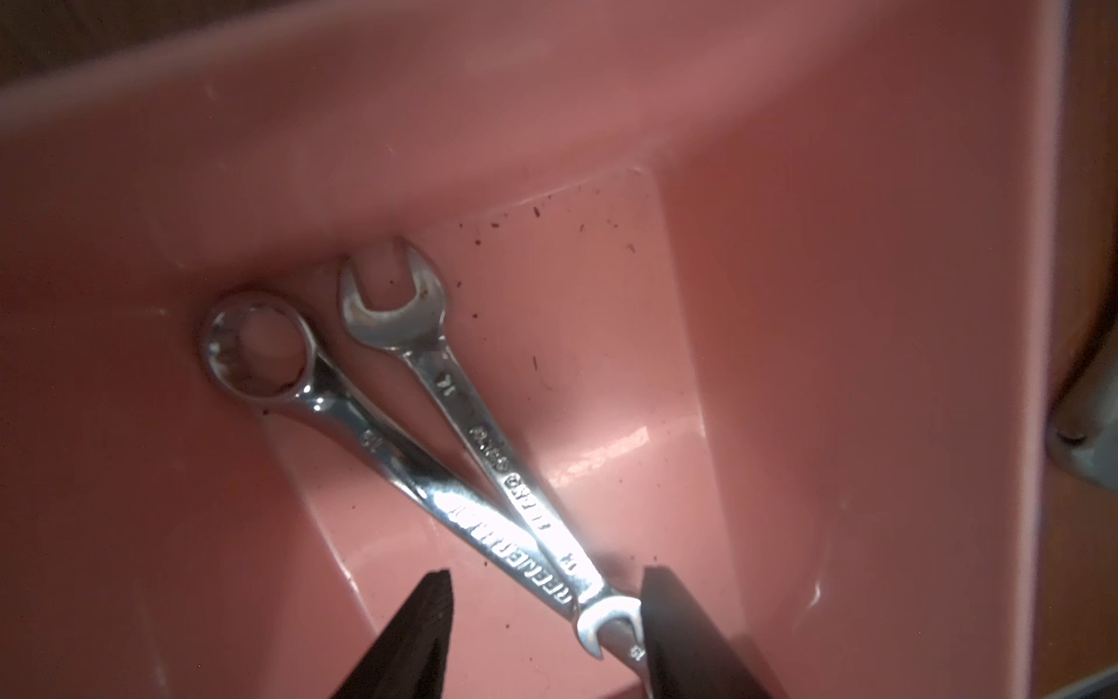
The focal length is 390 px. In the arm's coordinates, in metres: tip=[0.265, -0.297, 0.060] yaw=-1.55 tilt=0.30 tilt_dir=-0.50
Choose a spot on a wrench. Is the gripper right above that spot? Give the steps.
Wrench: at (405, 331)
Spot straight below the gripper: (535, 482)
Offset right in the image ≈ -0.039 m
Offset up in the image ≈ 0.051 m
Image right, in the arm's axes = (cos(yaw), sin(yaw)) = (cos(-1.55), sin(-1.55)) = (0.021, -1.000)
Image up, in the arm's axes = (-sin(yaw), cos(yaw)) = (1.000, 0.021)
Move = offset right * image right + offset up * image up = -0.039 * (0.021, -1.000) + 0.051 * (1.000, 0.021) = (0.050, 0.040) m
New position = tip + move = (0.265, -0.297) + (0.050, 0.040) = (0.315, -0.257) m
Distance to move = sqrt(0.050^2 + 0.040^2) = 0.064 m
Lined up (within 0.02 m)? 0.064 >= 0.02, so no
